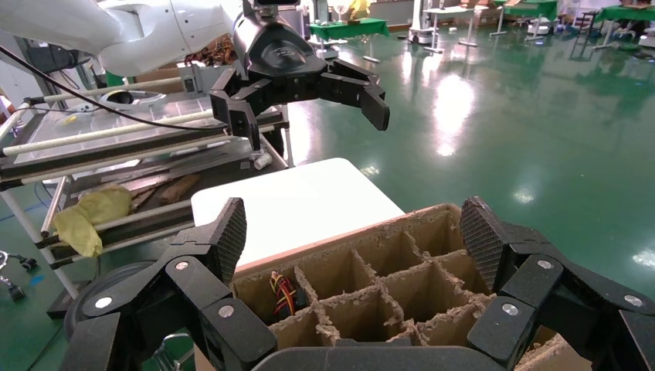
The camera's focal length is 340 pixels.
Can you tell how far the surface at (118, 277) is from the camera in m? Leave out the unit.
1.08
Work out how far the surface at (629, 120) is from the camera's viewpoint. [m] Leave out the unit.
3.28
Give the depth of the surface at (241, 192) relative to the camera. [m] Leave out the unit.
1.16
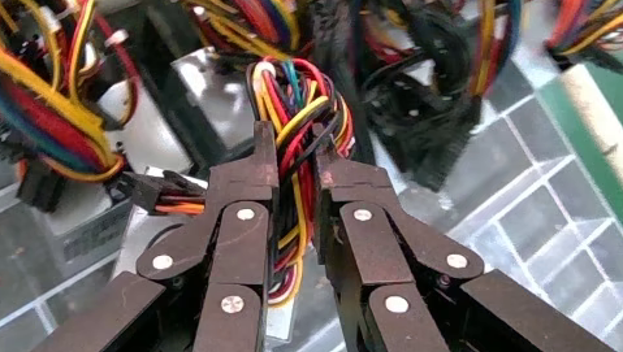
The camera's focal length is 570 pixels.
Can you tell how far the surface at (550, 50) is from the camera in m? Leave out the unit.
0.43
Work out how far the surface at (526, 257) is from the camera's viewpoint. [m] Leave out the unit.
0.56
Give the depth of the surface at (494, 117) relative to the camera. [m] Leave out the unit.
0.43
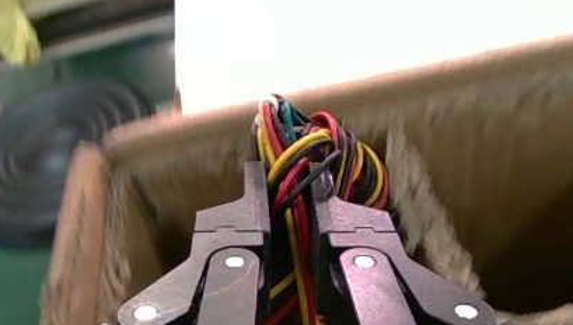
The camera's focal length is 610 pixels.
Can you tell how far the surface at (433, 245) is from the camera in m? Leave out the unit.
0.18
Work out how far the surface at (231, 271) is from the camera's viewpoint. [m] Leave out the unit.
0.11
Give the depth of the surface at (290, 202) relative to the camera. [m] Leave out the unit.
0.15
